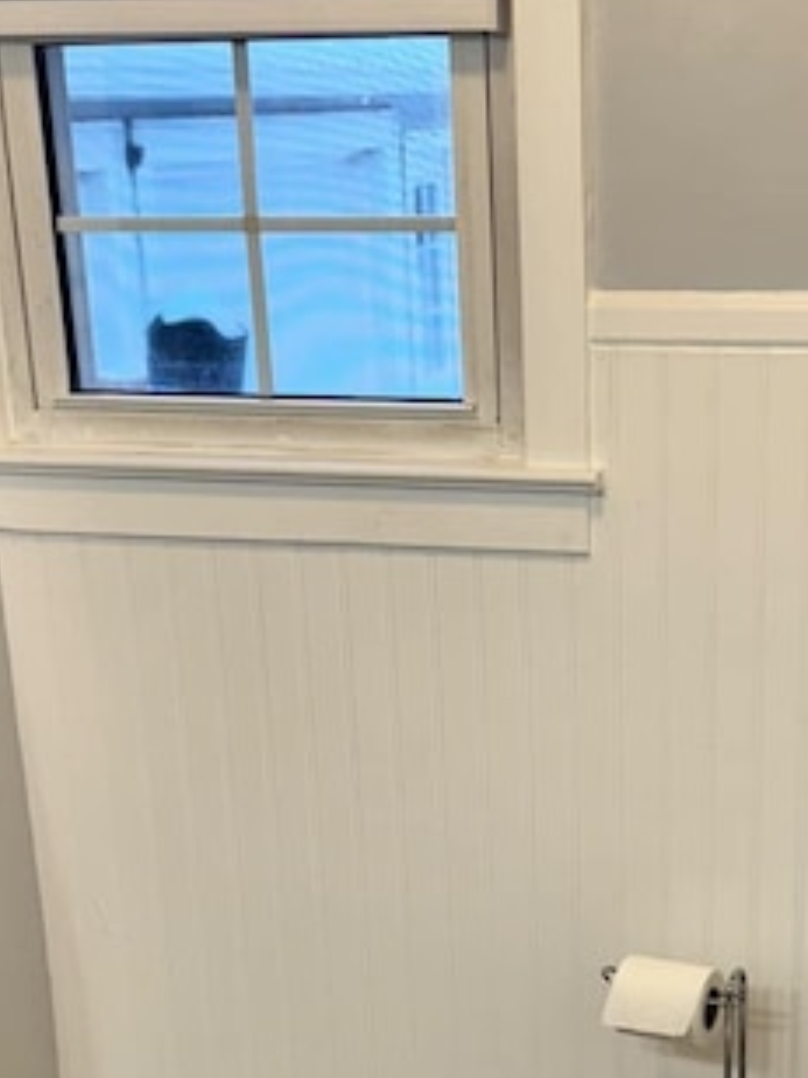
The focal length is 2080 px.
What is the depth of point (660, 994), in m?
2.117
